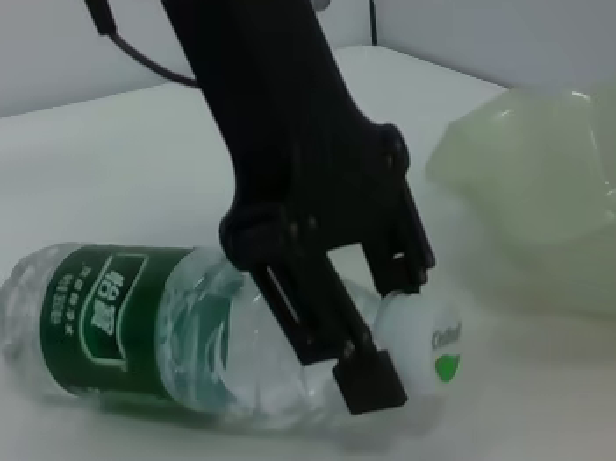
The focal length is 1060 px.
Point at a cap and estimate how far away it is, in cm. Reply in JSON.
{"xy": [420, 328], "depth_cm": 33.3}
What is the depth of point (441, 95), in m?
0.77
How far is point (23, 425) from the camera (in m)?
0.41
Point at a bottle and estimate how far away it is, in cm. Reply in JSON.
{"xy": [150, 326], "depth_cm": 36.5}
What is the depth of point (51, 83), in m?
0.85
